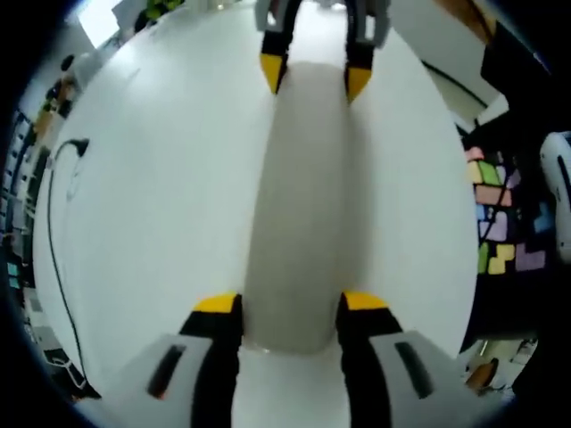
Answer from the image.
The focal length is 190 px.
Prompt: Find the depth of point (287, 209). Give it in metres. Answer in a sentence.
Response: From where the picture was taken, point (287, 209) is about 0.100 metres away.

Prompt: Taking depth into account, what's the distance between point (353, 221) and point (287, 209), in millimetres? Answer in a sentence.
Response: The distance from point (353, 221) to point (287, 209) is 57 millimetres.

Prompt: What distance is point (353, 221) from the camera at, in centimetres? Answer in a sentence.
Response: Point (353, 221) sits 13.0 centimetres from the camera.

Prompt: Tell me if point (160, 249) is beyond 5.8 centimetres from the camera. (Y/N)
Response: Y

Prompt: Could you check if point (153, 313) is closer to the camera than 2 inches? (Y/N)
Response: N

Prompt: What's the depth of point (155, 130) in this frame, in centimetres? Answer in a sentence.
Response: Point (155, 130) lies at roughly 15.4 centimetres from the camera.

